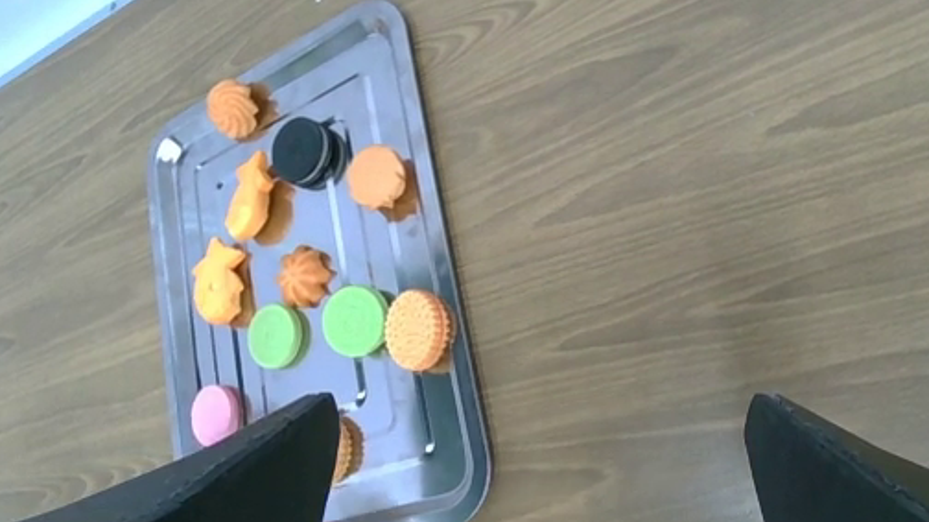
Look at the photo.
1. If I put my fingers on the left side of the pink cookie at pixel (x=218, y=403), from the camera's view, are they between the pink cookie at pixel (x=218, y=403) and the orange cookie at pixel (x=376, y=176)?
no
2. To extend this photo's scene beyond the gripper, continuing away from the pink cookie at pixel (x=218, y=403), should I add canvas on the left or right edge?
right
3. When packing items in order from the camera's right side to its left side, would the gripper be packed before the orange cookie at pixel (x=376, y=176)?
yes
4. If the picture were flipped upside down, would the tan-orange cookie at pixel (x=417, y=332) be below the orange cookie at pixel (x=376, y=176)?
no
